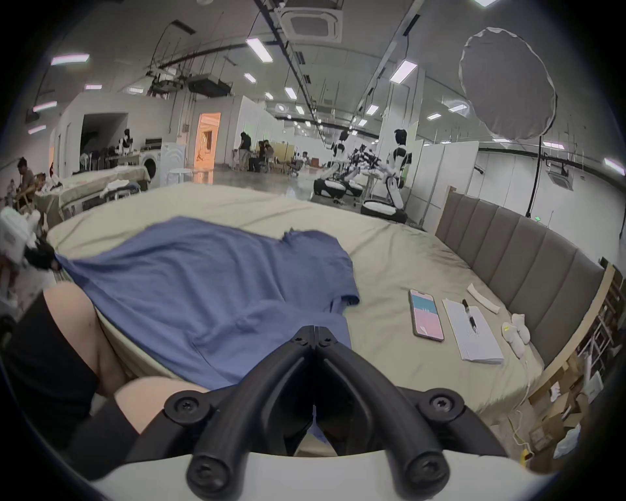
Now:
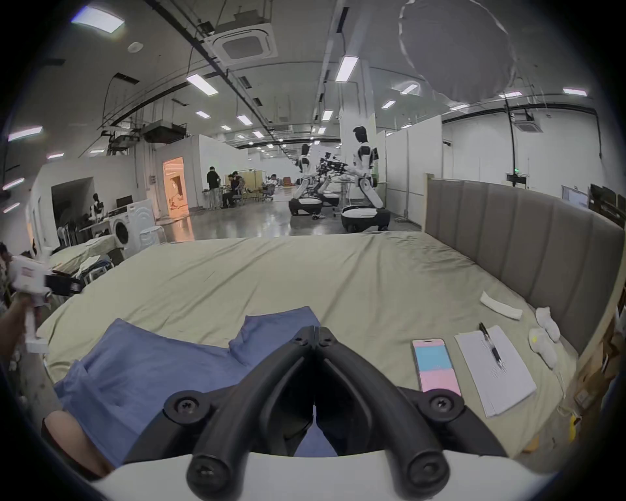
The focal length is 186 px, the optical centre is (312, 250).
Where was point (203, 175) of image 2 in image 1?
[237, 135]
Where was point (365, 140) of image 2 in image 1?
[403, 143]
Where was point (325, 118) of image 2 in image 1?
[369, 112]
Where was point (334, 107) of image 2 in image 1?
[381, 104]
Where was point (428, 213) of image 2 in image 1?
[441, 221]
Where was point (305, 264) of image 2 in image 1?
[332, 224]
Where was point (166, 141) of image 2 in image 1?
[208, 95]
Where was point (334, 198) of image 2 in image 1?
[358, 190]
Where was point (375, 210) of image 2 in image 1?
[394, 209]
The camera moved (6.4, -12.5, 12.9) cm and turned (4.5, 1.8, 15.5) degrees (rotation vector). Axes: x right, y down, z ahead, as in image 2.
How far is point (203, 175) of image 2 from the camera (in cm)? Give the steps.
In image 1: (237, 135)
Lens distortion: too large to triangulate
Estimated depth ~ 618.4 cm
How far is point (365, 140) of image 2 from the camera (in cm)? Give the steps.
In image 1: (403, 143)
Lens distortion: too large to triangulate
Estimated depth ~ 230.8 cm
